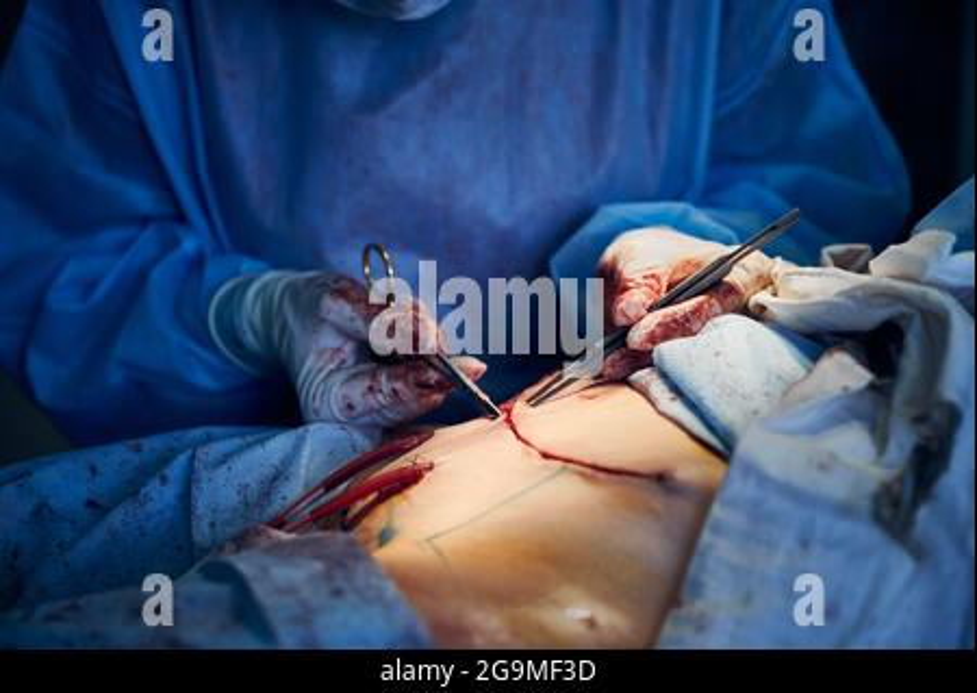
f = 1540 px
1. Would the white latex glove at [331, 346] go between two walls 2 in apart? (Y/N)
N
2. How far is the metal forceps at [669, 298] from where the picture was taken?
about 34.9 in
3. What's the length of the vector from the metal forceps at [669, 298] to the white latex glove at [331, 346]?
about 8.8 in
